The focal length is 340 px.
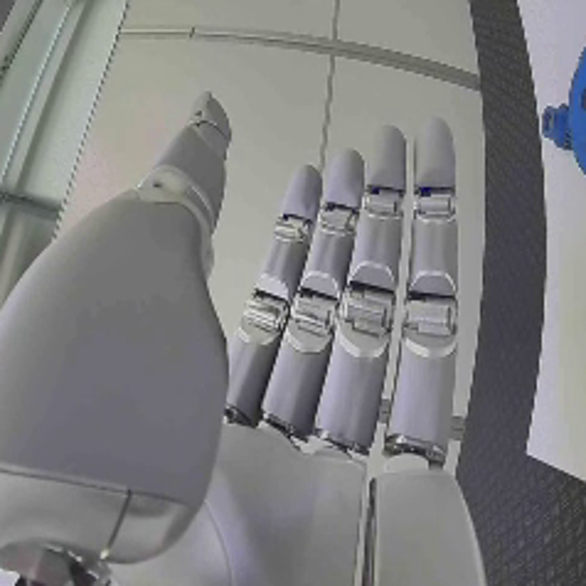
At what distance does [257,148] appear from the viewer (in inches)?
37.61

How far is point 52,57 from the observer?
1500 mm

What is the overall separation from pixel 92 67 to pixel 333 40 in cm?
142.8

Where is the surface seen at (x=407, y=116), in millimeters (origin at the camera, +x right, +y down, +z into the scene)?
(355, -394, 924)

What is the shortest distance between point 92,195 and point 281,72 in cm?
73.5

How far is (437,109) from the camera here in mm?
922

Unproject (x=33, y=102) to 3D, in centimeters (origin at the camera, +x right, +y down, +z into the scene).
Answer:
(-155.7, -93.4, 146.5)

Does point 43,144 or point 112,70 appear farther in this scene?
point 43,144

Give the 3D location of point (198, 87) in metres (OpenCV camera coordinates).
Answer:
(-0.295, -0.548, 0.986)

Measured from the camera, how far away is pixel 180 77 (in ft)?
3.283

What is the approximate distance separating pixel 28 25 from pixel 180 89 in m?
1.365

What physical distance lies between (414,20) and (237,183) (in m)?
0.731

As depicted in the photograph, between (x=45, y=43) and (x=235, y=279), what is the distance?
188.7 cm

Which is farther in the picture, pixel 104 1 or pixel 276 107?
pixel 104 1

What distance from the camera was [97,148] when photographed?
3.312ft

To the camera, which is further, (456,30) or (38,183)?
(38,183)

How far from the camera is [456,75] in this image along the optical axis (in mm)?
920

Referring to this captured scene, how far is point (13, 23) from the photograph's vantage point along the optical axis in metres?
1.144

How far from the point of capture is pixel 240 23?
3.260ft

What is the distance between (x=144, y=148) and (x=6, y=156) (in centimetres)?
125.4

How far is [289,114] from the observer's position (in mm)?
953
